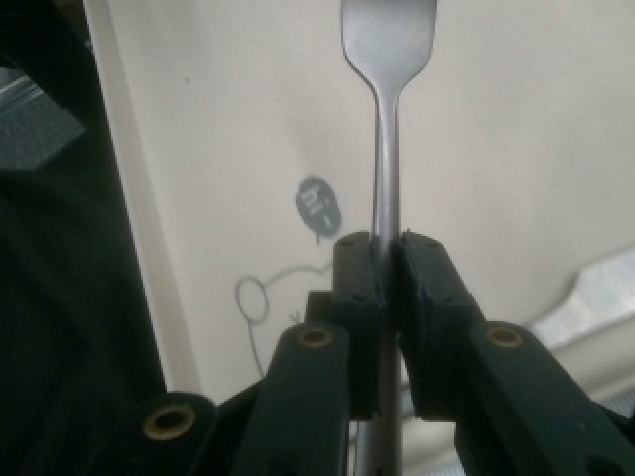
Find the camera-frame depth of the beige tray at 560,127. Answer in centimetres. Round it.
18 cm

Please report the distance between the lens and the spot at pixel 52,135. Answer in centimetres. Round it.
140 cm

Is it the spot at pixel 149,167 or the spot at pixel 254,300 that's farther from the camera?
The spot at pixel 149,167

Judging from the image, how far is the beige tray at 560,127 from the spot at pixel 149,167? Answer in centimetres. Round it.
20 cm

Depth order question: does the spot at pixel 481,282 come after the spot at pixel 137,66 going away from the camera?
No

